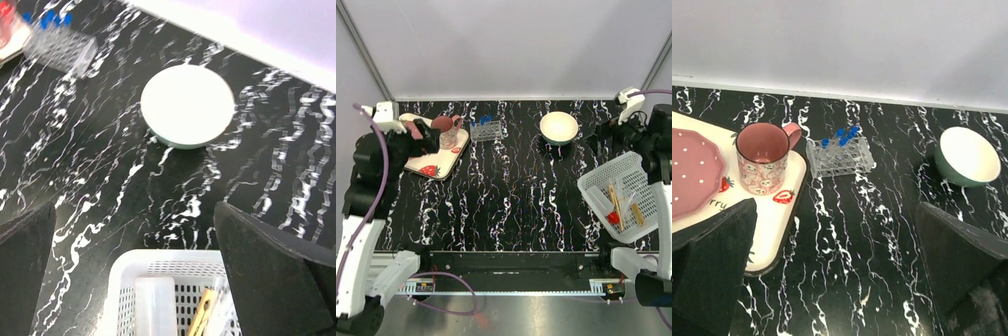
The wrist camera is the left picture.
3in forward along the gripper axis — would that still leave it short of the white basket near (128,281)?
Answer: No.
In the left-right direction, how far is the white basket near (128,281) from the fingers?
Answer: 10mm to the left.
